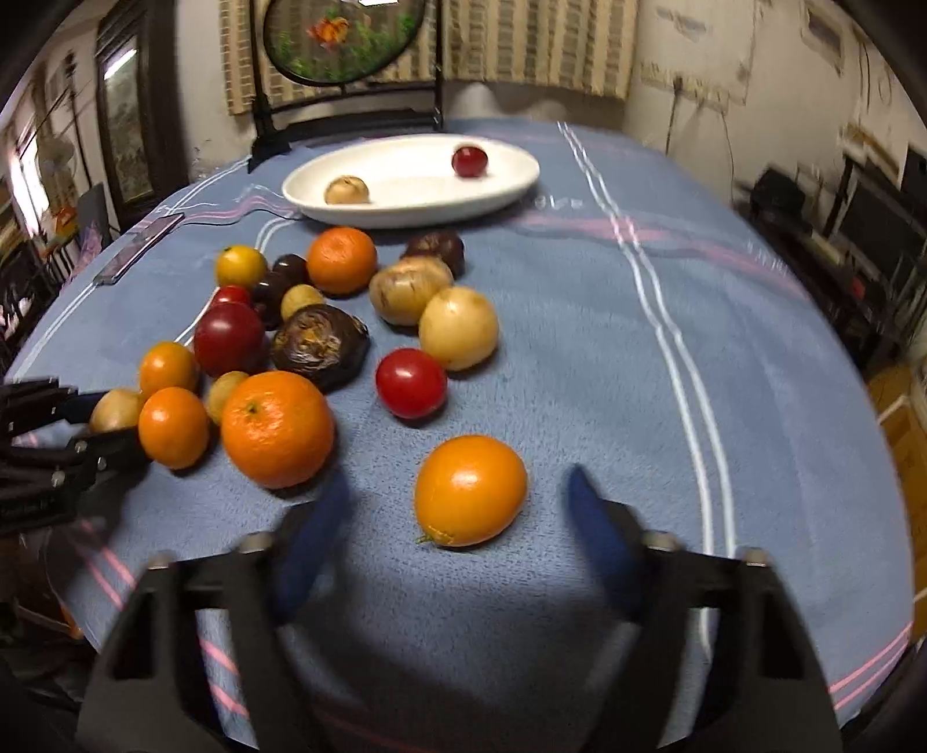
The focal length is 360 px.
[request] Left or right: which way does the tan fruit at (x=226, y=383) travel to reach the red fruit at (x=410, y=377) in this shot?
[reply] Right.
[request] Assess: is the red fruit at (x=410, y=377) too wide for a finger spread of 1 cm?
[reply] Yes.
[request] Can you confirm whether the orange fruit at (x=471, y=487) is wider than 2 cm?
[reply] Yes.
[request] To place the orange fruit at (x=471, y=487) at the tan fruit at (x=226, y=383), which direction across the image would it travel, left or right?
[reply] Left.
